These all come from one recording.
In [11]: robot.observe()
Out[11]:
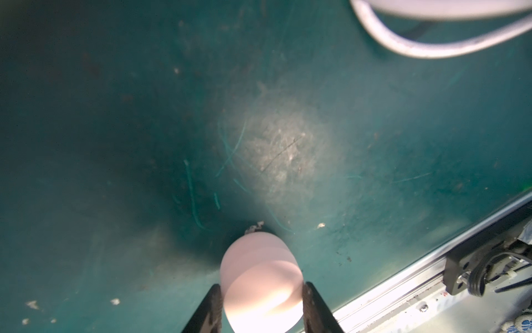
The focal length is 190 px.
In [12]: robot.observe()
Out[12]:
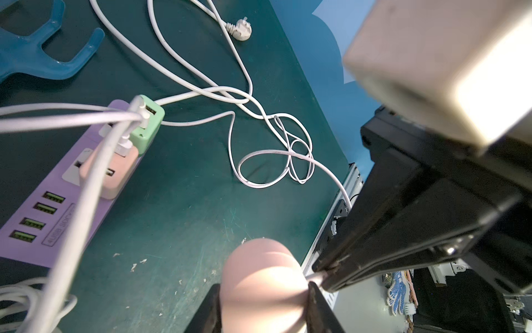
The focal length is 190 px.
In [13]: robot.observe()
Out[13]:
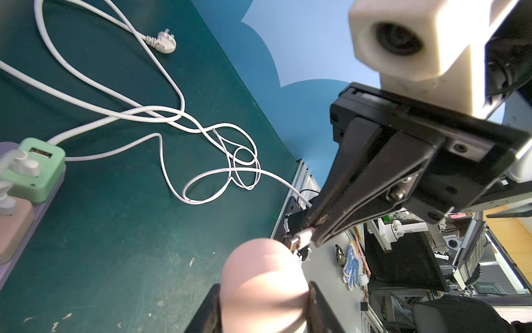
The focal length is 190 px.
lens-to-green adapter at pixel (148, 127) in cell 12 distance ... 17 cm
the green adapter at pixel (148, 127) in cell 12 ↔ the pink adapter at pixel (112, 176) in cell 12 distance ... 5 cm
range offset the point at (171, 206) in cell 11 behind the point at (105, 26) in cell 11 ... 3 cm
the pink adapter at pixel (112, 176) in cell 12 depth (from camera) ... 15 cm
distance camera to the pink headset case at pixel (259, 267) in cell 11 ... 8 cm
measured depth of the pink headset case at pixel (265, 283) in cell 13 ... 8 cm
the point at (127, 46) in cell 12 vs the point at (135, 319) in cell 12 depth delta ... 5 cm
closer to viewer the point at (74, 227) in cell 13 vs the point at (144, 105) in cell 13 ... the point at (74, 227) in cell 13
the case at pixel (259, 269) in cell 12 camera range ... 8 cm
